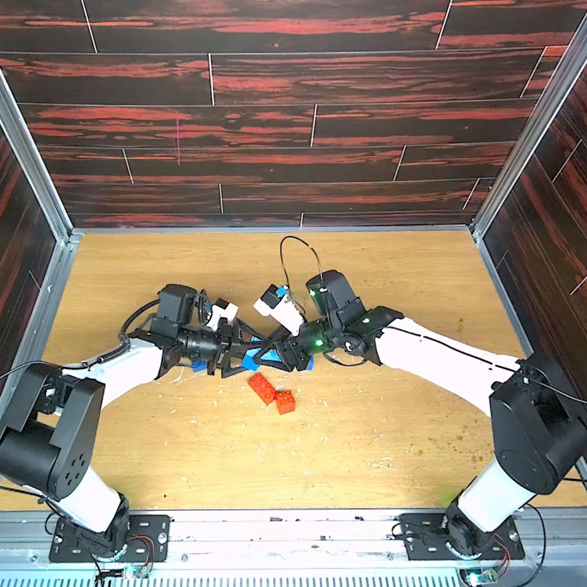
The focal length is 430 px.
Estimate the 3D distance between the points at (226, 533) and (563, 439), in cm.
56.1
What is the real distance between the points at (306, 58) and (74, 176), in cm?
64.2
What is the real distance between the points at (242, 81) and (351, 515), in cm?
87.5
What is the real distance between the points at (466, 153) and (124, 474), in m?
1.05
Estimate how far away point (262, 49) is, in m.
0.85
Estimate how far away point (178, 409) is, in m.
0.91
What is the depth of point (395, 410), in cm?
90.0
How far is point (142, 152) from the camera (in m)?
1.05
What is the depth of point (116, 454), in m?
0.85
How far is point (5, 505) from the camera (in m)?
0.80
